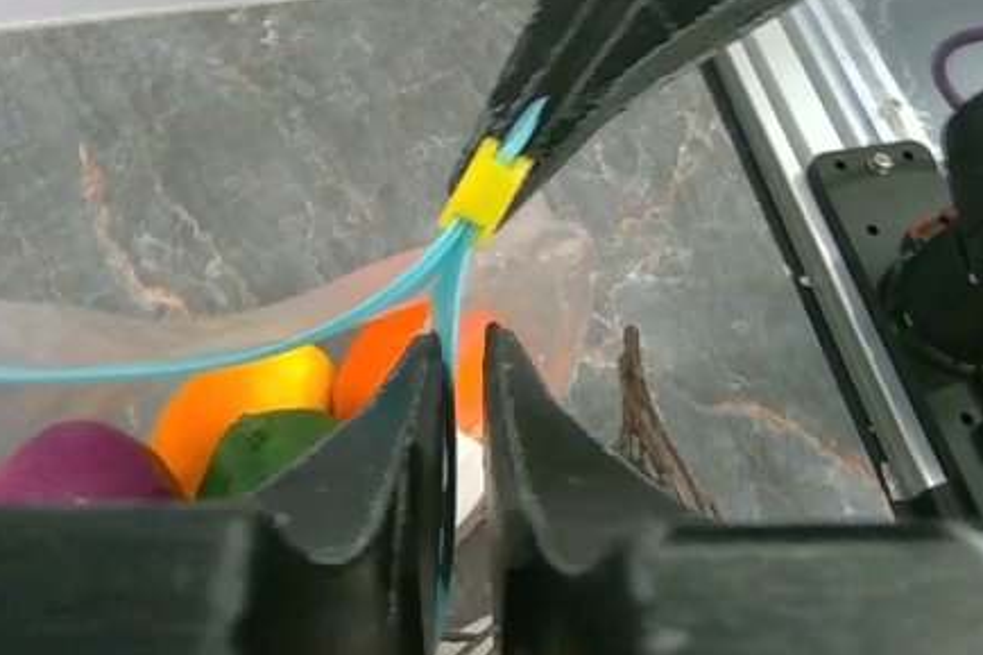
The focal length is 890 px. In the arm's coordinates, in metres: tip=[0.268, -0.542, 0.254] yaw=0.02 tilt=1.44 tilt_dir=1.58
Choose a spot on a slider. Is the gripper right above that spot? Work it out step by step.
Slider: pixel (488, 184)
Where the gripper would land: (456, 608)
Error right in the image ≈ 0.003 m
Error up in the image ≈ 0.012 m
Image right, in the arm's axes = (cos(yaw), sin(yaw)) = (cos(0.02), sin(0.02)) = (1.000, 0.020)
Image up, in the arm's axes = (-sin(yaw), cos(yaw)) = (-0.020, 1.000)
Move = error right * image right + error up * image up = 0.003 * (1.000, 0.020) + 0.012 * (-0.020, 1.000) = (0.003, 0.012) m
Goal = tip + move = (0.268, -0.542) + (0.003, 0.012) = (0.271, -0.530) m
Length of the move = sqrt(0.003^2 + 0.012^2) = 0.012 m
Lined up (within 0.02 m)? 0.012 < 0.02, so yes
